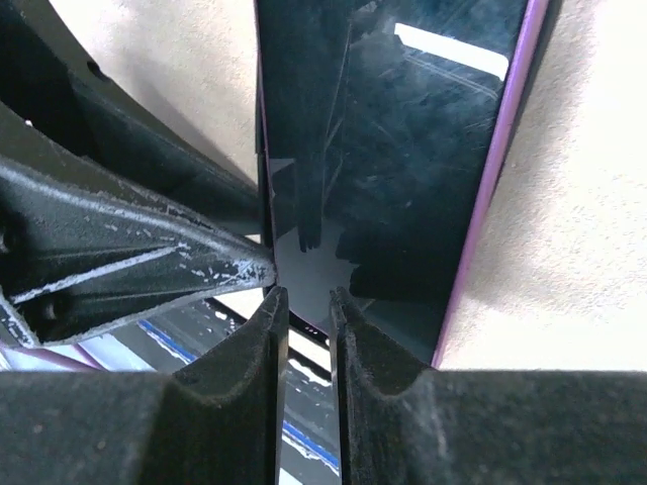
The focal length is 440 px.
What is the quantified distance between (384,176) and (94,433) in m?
0.103

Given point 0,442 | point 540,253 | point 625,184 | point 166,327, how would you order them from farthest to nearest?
point 166,327 → point 540,253 → point 625,184 → point 0,442

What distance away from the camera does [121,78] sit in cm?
18.9

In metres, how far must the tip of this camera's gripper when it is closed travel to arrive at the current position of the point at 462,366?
0.068

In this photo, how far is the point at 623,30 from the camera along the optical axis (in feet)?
0.302

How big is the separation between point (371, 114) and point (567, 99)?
4.6 centimetres

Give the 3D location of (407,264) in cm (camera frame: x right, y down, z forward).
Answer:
(2.5, 0.7, 13.4)

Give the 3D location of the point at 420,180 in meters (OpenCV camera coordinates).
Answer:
(0.026, -0.017, 0.118)

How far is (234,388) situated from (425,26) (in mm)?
85

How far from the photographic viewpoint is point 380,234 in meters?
0.134

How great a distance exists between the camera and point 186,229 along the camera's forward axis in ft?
0.426

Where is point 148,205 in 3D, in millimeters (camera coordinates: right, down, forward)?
(-50, -10, 123)

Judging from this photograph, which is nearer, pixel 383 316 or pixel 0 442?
pixel 0 442

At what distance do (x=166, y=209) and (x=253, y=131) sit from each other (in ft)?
0.169

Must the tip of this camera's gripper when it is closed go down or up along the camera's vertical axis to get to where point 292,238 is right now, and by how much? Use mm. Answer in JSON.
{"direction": "up", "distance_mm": 19}

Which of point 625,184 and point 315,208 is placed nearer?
point 625,184

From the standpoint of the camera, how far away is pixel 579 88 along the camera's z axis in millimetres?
101

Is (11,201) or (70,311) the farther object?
(70,311)

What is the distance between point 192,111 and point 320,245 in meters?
0.078

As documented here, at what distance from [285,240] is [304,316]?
0.121 ft

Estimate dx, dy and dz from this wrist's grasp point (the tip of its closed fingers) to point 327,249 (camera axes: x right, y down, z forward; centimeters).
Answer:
(0.6, -1.5, 0.1)

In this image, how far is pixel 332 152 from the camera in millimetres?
129

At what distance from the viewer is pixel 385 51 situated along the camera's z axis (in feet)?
0.350

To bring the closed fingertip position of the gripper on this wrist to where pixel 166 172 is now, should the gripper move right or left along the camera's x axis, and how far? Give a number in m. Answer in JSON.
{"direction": "left", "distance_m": 0.051}

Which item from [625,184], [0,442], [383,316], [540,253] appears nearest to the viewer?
[0,442]

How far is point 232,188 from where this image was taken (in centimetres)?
16.3

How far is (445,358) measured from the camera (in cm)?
16.7
